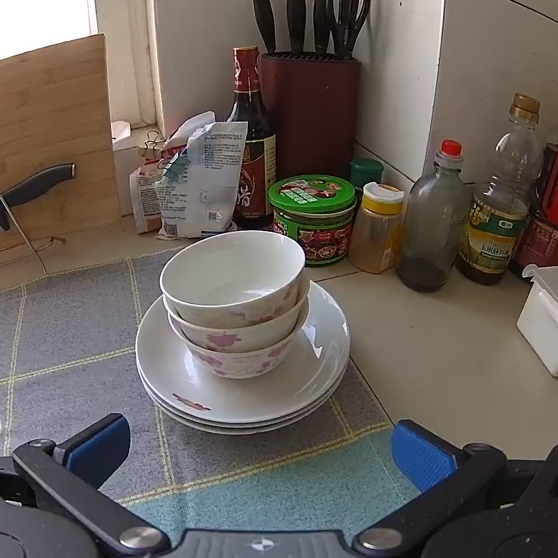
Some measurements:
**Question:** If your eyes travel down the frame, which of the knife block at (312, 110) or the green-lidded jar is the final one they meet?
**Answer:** the green-lidded jar

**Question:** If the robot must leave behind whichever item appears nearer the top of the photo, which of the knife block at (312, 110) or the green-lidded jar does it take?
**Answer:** the green-lidded jar

